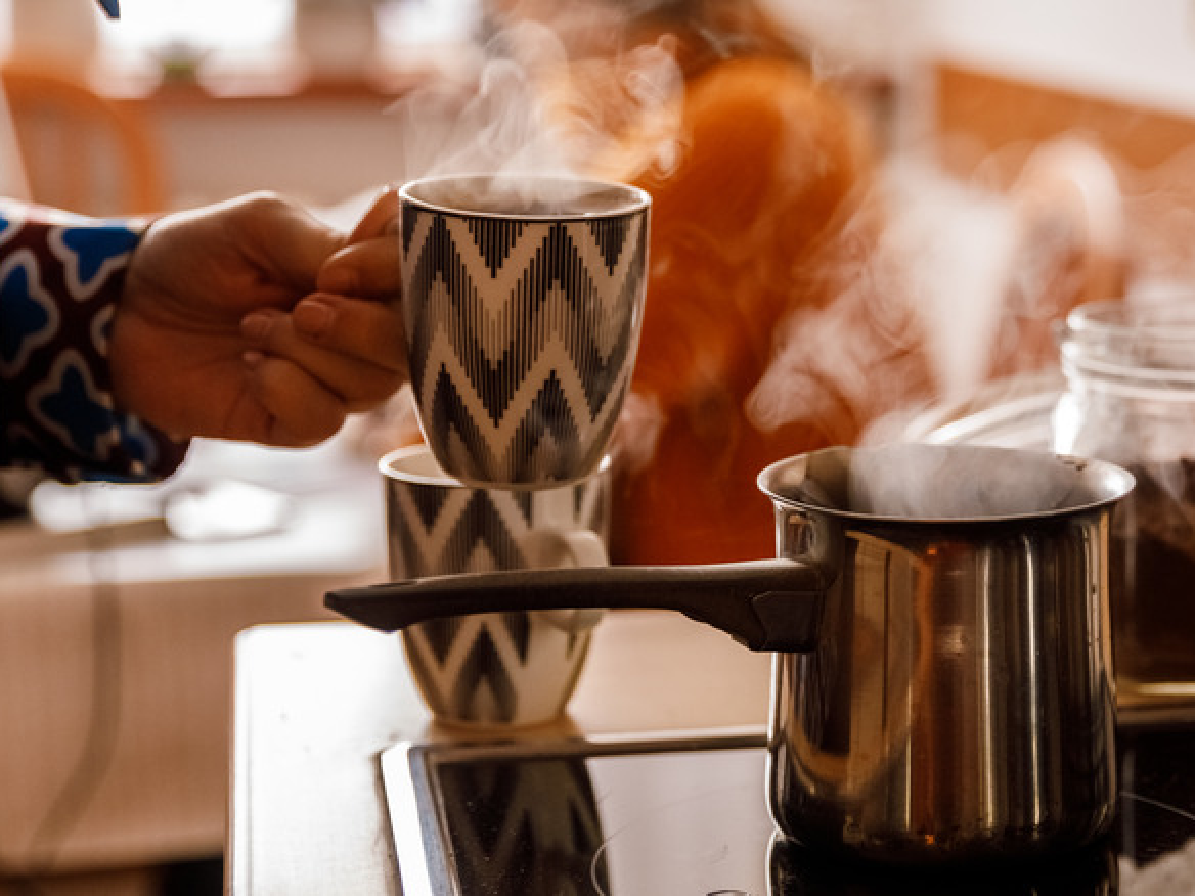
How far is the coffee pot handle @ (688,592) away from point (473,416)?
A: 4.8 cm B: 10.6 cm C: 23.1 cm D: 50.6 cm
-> B: 10.6 cm
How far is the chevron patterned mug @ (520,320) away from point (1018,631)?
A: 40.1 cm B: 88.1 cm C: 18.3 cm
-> C: 18.3 cm
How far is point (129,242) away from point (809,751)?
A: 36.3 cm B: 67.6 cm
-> A: 36.3 cm
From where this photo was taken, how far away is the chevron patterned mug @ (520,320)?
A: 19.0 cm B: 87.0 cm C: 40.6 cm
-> B: 87.0 cm
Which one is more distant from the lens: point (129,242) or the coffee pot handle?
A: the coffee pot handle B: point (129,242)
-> B: point (129,242)
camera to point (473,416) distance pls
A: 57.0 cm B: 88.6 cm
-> B: 88.6 cm
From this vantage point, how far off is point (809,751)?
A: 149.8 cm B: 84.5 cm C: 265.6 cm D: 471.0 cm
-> B: 84.5 cm
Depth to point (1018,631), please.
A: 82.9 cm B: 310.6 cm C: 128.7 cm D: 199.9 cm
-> A: 82.9 cm
